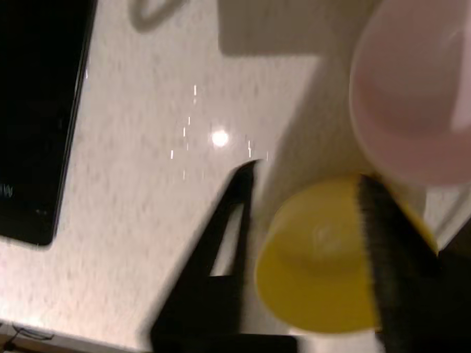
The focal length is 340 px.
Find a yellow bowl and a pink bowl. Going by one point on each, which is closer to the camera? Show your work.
Yellow bowl: pixel (316, 261), depth ≈ 27.5 cm
Pink bowl: pixel (462, 89), depth ≈ 23.4 cm
Comparison: 23.4 < 27.5
Answer: pink bowl
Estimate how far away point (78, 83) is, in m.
0.21
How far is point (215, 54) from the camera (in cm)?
21.1
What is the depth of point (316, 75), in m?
0.22
